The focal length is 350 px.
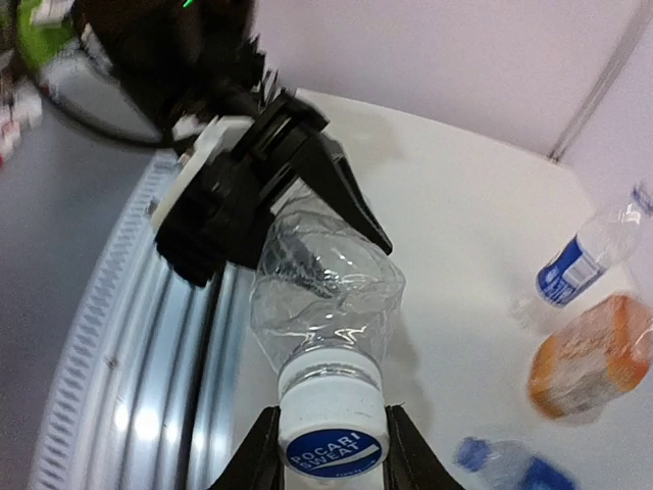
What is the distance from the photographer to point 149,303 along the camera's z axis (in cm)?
30.9

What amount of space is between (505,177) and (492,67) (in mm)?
251

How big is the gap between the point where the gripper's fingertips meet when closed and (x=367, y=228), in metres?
0.116

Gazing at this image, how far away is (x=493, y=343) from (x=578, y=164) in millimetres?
628

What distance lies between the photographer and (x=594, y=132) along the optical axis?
0.643 m

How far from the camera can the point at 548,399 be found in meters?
0.290

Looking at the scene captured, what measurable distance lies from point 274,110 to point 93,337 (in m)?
0.271

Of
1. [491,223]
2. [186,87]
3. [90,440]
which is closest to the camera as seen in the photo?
[186,87]

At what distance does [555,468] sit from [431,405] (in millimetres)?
169

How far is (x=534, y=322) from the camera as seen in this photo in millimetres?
371

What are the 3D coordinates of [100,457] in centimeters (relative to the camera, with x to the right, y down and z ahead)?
(-19.0, 17.8, 20.9)

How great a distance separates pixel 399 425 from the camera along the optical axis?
0.079 metres

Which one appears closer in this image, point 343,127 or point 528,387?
point 528,387

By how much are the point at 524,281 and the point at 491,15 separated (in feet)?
1.686

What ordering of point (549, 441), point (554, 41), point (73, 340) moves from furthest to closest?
point (554, 41) > point (549, 441) > point (73, 340)

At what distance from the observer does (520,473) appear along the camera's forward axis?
25.9 cm

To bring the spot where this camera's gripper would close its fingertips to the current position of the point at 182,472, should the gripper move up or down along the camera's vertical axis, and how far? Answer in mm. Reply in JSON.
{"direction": "down", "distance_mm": 135}

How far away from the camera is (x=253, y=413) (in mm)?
271

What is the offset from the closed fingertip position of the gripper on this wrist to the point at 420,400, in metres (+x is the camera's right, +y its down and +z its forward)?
(0.089, 0.100, 0.214)

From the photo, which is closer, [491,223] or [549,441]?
[549,441]

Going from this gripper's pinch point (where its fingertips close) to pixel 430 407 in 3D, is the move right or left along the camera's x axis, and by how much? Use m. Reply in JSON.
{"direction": "right", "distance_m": 0.098}

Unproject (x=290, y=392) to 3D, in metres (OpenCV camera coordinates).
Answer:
(-0.010, 0.040, 0.089)

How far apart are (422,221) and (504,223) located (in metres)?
0.160

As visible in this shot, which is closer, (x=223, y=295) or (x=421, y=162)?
(x=223, y=295)

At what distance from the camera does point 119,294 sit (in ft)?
0.999

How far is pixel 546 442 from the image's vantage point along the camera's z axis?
294 mm

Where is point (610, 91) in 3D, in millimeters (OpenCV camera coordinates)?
(666, -359, 578)
